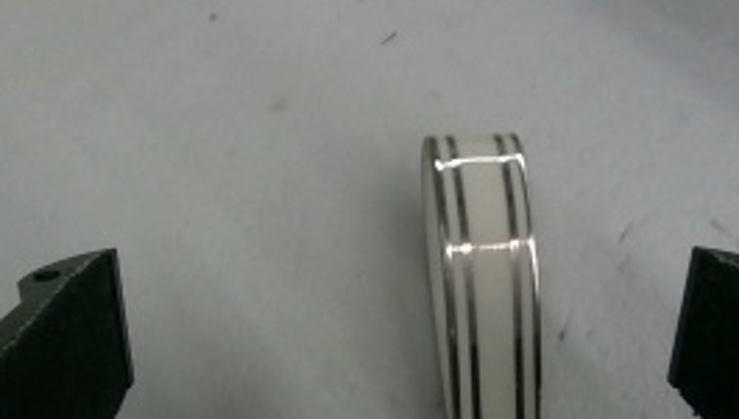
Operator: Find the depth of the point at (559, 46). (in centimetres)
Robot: 15cm from the camera.
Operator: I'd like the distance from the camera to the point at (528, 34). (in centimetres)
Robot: 15cm or so.
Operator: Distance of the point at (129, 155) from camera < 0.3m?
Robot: Yes
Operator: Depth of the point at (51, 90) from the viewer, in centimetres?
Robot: Approximately 14cm.
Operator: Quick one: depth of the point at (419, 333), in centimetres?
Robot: Maybe 12cm.
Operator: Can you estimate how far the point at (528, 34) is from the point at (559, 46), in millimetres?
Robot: Just about 8mm.
